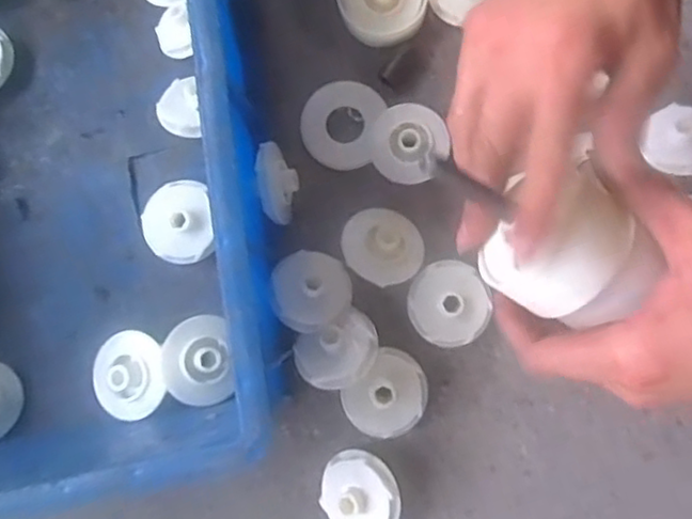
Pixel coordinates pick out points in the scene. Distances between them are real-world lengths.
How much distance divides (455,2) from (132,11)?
9.39 inches

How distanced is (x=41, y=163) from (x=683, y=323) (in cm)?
42.3

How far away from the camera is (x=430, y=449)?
0.477m

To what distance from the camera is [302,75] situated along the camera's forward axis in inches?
18.84

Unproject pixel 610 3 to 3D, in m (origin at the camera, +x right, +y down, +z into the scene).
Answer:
(0.106, -0.103, 0.258)

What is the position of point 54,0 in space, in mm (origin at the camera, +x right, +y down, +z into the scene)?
(-217, -196, 502)

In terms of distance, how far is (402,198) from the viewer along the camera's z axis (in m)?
0.491

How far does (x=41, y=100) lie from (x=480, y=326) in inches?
13.83

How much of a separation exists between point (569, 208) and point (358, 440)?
0.830 ft

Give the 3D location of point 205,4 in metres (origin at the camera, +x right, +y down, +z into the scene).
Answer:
(-0.073, -0.134, 0.345)

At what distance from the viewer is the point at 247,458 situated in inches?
13.23

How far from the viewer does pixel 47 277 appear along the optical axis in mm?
495

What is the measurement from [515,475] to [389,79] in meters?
0.281

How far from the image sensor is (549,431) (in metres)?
0.476

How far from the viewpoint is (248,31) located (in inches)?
18.95

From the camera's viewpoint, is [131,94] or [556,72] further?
[131,94]

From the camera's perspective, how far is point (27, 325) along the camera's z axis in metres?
0.497

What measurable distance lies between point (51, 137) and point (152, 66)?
87mm

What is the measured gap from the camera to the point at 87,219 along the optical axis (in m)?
0.491
